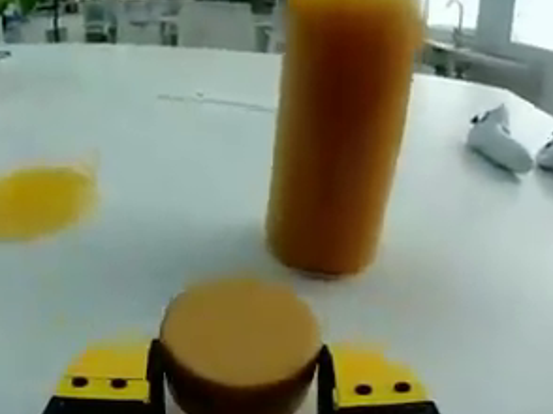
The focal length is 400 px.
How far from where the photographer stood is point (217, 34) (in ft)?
8.729

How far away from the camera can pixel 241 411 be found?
0.306ft

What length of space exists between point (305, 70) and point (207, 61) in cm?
68.4

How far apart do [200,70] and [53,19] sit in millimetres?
4183

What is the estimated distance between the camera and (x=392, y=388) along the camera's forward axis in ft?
0.280

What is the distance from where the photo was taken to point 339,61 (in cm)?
16.1

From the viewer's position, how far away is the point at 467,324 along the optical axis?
0.557ft

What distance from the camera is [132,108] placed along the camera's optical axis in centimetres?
45.2

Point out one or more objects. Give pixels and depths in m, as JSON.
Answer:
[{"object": "dish", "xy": [29, 196], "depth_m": 0.242}, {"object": "table", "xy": [516, 309], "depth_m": 0.177}, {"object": "round brown cap", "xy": [237, 349], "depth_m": 0.095}]

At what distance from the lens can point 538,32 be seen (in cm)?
143.6

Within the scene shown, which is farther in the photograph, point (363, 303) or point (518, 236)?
point (518, 236)

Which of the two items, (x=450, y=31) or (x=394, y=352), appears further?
(x=450, y=31)

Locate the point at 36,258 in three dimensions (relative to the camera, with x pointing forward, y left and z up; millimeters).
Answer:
(187, 128, -32)

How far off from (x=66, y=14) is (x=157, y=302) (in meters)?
5.123

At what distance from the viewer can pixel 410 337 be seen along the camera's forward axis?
0.541 feet

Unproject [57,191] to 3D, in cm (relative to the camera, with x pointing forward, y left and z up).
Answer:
(25.3, 15.5, 0.7)

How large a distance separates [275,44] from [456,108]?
2.526 meters

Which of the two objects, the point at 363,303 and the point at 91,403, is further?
the point at 363,303
